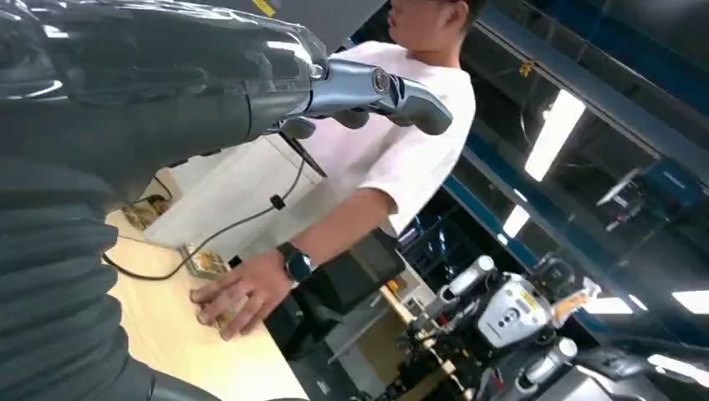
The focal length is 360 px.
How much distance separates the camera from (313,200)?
30.61 inches

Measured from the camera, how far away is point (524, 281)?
6.357 ft

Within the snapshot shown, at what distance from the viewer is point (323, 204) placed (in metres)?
0.777

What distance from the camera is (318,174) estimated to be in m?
0.699

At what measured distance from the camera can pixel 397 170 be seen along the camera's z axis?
2.232 ft

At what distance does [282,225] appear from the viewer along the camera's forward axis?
77.6 cm

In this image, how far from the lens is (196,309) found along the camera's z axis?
0.510 meters

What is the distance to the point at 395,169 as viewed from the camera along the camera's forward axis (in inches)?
26.82

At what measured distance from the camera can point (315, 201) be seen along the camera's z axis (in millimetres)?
778
